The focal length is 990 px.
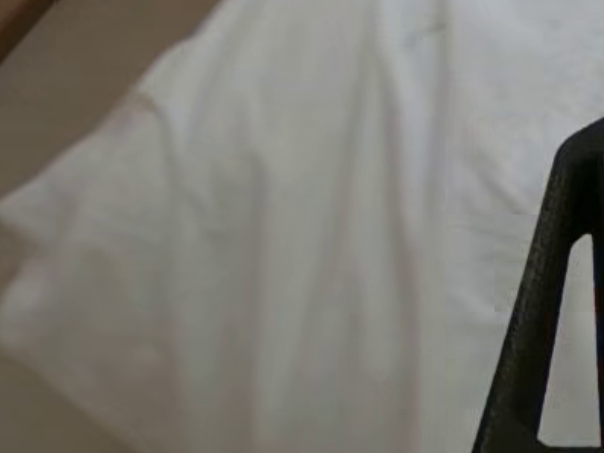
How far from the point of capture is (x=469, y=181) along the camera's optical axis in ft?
1.501

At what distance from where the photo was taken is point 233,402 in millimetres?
568

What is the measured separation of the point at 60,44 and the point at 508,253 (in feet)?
4.333

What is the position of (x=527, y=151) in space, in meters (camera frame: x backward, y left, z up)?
(-0.447, -0.102, 0.035)

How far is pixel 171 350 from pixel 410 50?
219mm

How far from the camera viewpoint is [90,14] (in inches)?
68.11

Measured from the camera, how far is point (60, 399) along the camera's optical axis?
1.076 metres

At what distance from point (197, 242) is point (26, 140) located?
38.54 inches

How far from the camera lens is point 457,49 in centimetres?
46.1

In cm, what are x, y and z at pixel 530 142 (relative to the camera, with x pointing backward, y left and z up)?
(-44.8, -10.4, 3.9)

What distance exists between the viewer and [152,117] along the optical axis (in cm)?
54.2

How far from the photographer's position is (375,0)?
489mm

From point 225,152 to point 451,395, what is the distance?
165 mm

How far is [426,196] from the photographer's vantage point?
0.467 m

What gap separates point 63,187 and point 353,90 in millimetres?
191

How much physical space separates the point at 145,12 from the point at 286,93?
125.8 cm

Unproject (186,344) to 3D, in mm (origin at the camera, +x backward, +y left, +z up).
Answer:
(-570, 59, -63)

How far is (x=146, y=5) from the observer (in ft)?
5.667
